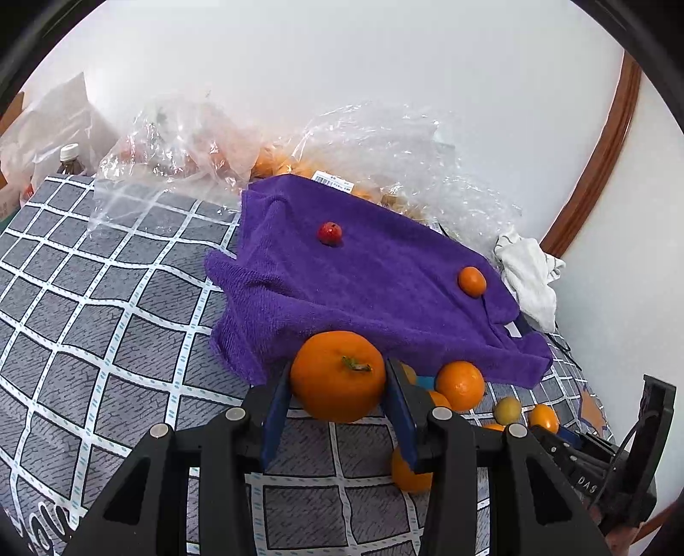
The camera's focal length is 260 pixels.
Question: Tell me how far into the scene the surface at (214, 487) sits, measured from the camera. In inches, please. No need to be exact.
Answer: Around 2 in

Question: Tell me how far into the scene the surface at (295, 125) sits, measured from the camera. In inches, please. No need to be exact.
Answer: Around 13 in

Question: Tell me how far into the scene the surface at (416, 332) sits, measured from the camera. In inches, please. No need to be exact.
Answer: Around 6 in

Question: Tell me how far into the scene the surface at (180, 494) sits, measured from the camera. In inches, please. No need to be exact.
Answer: Around 2 in

Question: Tell me how far into the scene the surface at (467, 178) sits, measured from the camera. In inches, please. No need to be exact.
Answer: Around 16 in

